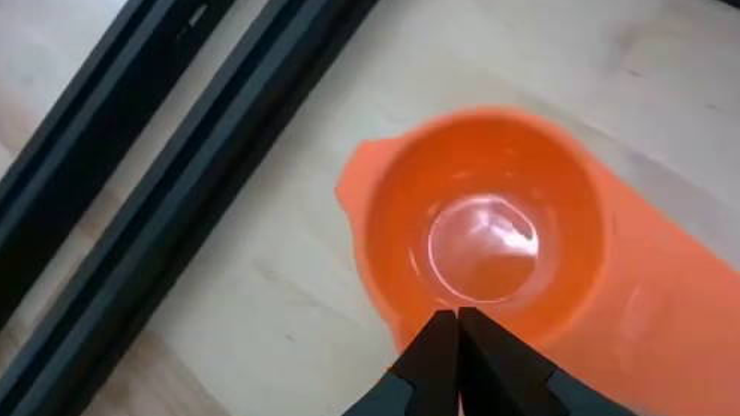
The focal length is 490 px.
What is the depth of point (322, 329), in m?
0.155
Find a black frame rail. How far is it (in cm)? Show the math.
Position in the image: (295, 38)
Endpoints: (121, 211), (189, 260)
Apparent size = √((189 − 121)² + (260 − 211)²) = 84 px
Physical size ≈ 2.7 cm
Distance from the camera = focal length × physical size ÷ apparent size = 490 × 2.7 ÷ 84 = 15.8 cm
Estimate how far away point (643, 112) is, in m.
0.139
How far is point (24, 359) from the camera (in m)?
0.164
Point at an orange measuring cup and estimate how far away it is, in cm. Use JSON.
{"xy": [502, 226], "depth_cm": 13.6}
